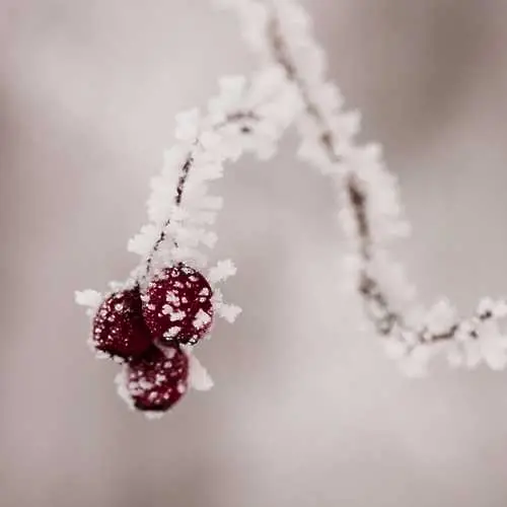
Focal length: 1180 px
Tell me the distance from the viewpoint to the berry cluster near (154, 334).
About 12.6 cm.

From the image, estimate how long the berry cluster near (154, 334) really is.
About 1.6 cm.

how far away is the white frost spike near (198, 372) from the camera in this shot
About 14.2 cm.

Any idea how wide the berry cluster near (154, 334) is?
About 1.1 cm.

